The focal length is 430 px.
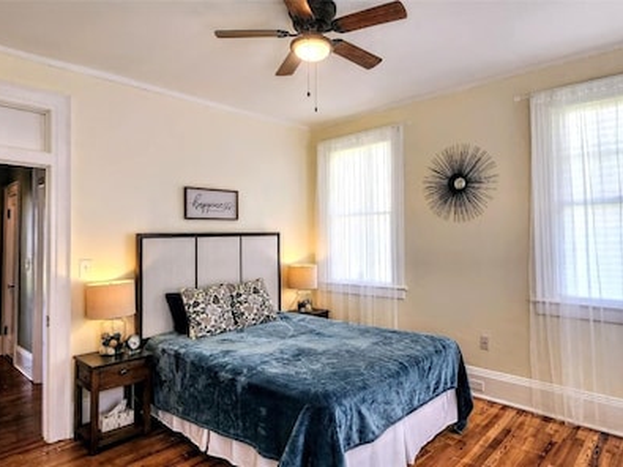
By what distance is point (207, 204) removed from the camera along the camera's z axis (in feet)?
12.8

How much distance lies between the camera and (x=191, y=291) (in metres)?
3.44

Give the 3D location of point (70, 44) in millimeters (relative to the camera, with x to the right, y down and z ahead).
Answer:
(-1570, -1225, 2762)

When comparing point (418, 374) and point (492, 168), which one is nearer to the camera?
point (418, 374)

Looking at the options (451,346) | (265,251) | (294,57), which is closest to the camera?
(294,57)

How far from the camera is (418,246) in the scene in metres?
3.96

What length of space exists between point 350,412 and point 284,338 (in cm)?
109

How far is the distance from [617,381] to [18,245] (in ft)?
19.1

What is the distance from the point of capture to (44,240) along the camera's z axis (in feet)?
9.88

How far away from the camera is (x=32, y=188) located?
4376mm

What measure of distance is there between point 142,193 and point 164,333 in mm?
1145

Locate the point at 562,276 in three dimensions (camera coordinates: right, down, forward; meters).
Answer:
(1.83, 0.32, 3.11)

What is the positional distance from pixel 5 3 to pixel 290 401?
8.49ft

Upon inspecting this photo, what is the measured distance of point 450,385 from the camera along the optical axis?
9.56 feet

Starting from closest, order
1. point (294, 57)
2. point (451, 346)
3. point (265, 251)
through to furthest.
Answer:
point (294, 57) < point (451, 346) < point (265, 251)

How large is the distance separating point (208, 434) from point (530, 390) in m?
2.43

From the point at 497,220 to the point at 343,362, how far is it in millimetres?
1835

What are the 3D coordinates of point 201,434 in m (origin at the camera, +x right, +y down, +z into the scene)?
(-0.69, 1.25, 2.64)

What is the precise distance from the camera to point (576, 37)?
2.77m

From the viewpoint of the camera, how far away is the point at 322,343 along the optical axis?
2.97 meters

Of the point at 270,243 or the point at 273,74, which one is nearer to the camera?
the point at 273,74

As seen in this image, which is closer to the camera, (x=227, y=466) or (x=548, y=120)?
(x=227, y=466)

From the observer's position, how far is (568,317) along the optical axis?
3.07m
